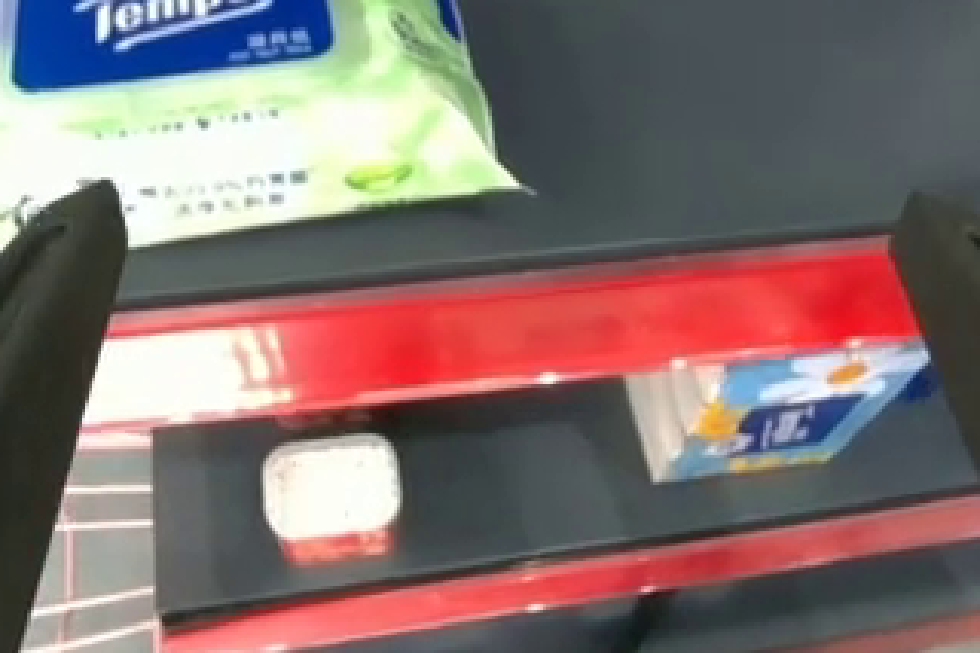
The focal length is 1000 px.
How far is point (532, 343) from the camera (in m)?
0.343
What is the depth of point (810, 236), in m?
0.349
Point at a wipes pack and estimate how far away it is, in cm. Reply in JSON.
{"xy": [199, 86], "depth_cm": 29.8}
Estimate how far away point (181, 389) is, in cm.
33.4
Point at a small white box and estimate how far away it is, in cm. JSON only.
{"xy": [328, 486], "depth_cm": 65.3}
